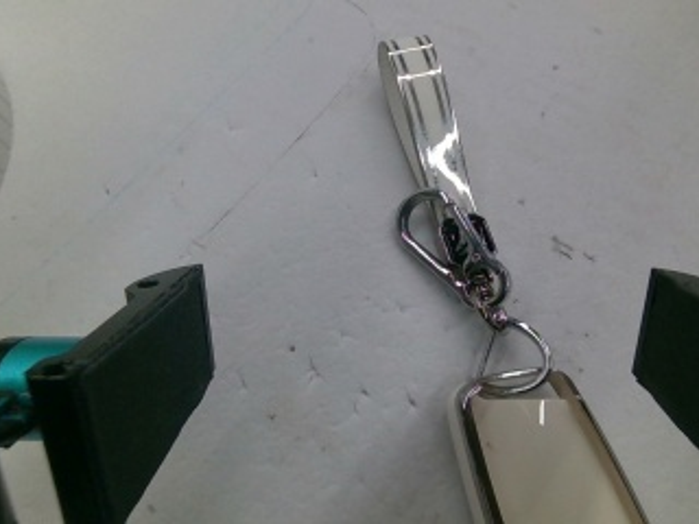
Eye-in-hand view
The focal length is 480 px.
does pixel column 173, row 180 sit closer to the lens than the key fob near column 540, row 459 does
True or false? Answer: false
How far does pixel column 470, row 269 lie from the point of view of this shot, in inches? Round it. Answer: approx. 6 in
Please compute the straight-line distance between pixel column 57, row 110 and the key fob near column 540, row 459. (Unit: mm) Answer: approx. 199 mm
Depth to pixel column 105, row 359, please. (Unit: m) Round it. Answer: approx. 0.06 m
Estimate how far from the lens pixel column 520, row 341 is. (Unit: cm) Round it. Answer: approx. 15 cm
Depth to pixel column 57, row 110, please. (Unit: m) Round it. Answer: approx. 0.18 m
